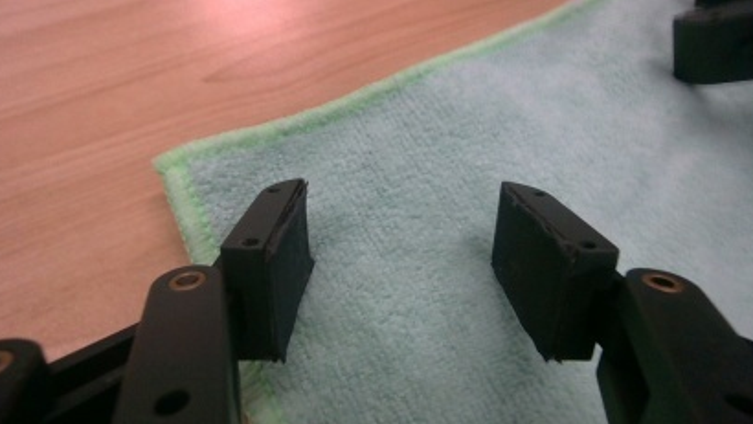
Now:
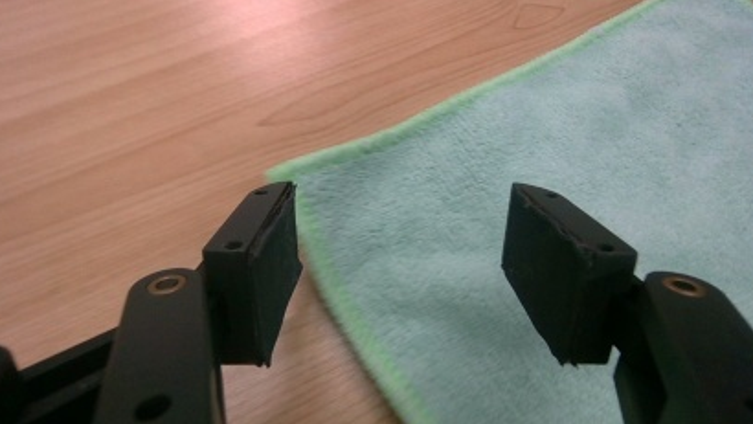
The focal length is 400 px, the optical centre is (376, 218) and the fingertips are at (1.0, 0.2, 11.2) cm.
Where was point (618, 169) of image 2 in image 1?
[593, 161]
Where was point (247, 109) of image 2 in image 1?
[191, 62]
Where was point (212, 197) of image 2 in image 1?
[143, 162]
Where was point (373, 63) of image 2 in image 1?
[343, 17]
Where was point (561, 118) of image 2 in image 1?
[533, 100]
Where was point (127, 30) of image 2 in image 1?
out of view
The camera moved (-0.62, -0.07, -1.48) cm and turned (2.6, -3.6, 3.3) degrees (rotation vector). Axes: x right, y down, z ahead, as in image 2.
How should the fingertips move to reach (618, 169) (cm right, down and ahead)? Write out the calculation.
Match in image 1: (593, 161)
Lens distortion: small
Corrected for the turn = (593, 161) rotated by (-2.6, 3.6, -3.3) degrees = (622, 164)
Shift in y = 164 − 169 = -5 px, too small to triangulate
Depth by eye ≈ 15.2 cm
Right of the camera = (x − centre x) × depth / focal length = (618 − 376) × 15.2 / 400 = 9.2 cm
Down from the camera = (y − centre y) × depth / focal length = (169 − 218) × 15.2 / 400 = -1.9 cm
From the fingertips = (right, down, depth) − fingertips = (9.2, -1.9, 15.2) − (1.0, 0.2, 11.2) = (8.2, -2.1, 4.0) cm
Between the fingers? no
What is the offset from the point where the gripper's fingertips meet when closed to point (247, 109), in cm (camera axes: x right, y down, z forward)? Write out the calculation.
Match in image 1: (191, 62)
Lens distortion: small
Corrected for the turn = (191, 62) rotated by (-2.6, 3.6, -3.3) degrees = (216, 96)
Shift in x = 216 − 247 = -31 px
Pixels from centre = 216 − 376 = -160 px
Depth = (focal length × move right − pixels from centre × move ahead) / shift = (400 × (-0.62) − (-160) × (-1.48)) / (-31) = (-248 − 236.8) / (-31) = -484.8 / (-31) = 15.6 cm
Right of the camera = (x − centre x) × depth / focal length = (247 − 376) × 15.6 / 400 = -5.0 cm
Down from the camera = (y − centre y) × depth / focal length = (109 − 218) × 15.6 / 400 = -4.3 cm
From the fingertips = (right, down, depth) − fingertips = (-5.0, -4.3, 15.6) − (1.0, 0.2, 11.2) = (-6.0, -4.5, 4.4) cm
Between the fingers? no
